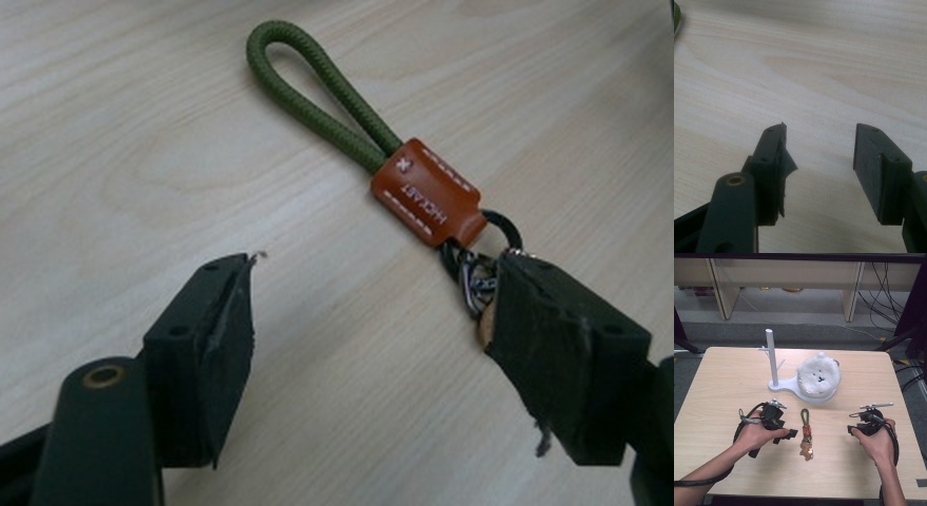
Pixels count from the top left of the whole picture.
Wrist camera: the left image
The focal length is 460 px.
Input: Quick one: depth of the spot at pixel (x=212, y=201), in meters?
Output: 0.145
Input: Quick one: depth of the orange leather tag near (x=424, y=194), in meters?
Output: 0.150
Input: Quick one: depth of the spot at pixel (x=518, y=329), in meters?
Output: 0.088
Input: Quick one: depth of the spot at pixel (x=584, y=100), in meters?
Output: 0.197
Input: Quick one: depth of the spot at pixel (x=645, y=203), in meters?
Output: 0.186
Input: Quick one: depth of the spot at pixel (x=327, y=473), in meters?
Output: 0.128
